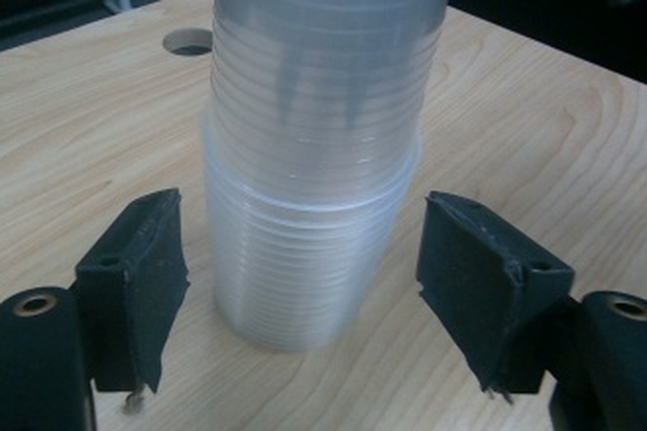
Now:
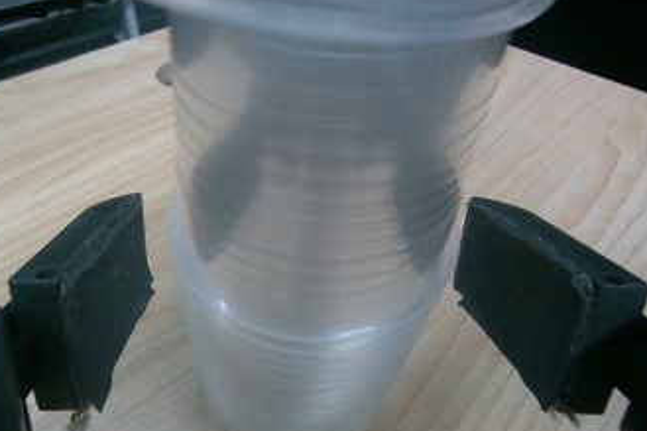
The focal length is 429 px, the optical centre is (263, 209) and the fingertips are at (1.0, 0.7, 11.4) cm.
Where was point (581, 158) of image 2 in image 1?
[541, 125]
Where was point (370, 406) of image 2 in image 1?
[355, 305]
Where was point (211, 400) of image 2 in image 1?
[226, 308]
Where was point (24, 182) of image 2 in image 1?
[52, 138]
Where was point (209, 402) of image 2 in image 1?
[224, 311]
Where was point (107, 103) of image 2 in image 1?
[119, 69]
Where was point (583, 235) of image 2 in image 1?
[534, 189]
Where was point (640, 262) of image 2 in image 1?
[579, 212]
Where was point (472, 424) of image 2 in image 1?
[435, 328]
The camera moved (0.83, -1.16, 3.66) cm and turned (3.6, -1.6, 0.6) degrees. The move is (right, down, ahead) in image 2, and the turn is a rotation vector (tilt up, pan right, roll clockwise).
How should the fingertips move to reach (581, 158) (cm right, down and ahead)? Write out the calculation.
Same point in image 1: (541, 125)
Lens distortion: small
With the camera's turn undone = (541, 125) rotated by (-3.6, 1.6, -0.6) degrees = (554, 148)
Disparity in x = 554 − 581 = -27 px
Pixels from centre = 554 − 263 = 291 px
Depth = (focal length × move right − pixels from centre × move ahead) / disparity = (429 × 0.83 − 291 × 3.66) / (-27) = (356.07 − 1065.06) / (-27) = -708.99 / (-27) = 26.3 cm
Right of the camera ≈ 19.7 cm
Down from the camera ≈ -3.2 cm
From the fingertips = (right, down, depth) − fingertips = (19.7, -3.2, 26.3) − (1.0, 0.7, 11.4) = (18.7, -3.9, 14.9) cm
Is that point where the fingertips would close? no
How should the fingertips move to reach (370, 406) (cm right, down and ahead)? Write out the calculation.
Same point in image 1: (355, 305)
Lens distortion: small
With the camera's turn undone = (355, 305) rotated by (-3.6, 1.6, -0.6) degrees = (370, 333)
Disparity in y = 333 − 406 = -73 px
Pixels from centre = 333 − 209 = 124 px
Depth = (focal length × move down − pixels from centre × move ahead) / disparity = (429 × (-1.16) − 124 × 3.66) / (-73) = (-497.64 − 453.84) / (-73) = -951.48 / (-73) = 13.0 cm
Right of the camera = (x − centre x) × depth / focal length = (370 − 263) × 13.0 / 429 = 3.2 cm
Down from the camera = (y − centre y) × depth / focal length = (406 − 209) × 13.0 / 429 = 6.0 cm
From the fingertips = (right, down, depth) − fingertips = (3.2, 6.0, 13.0) − (1.0, 0.7, 11.4) = (2.2, 5.3, 1.6) cm
Is that point where the fingertips would close? no
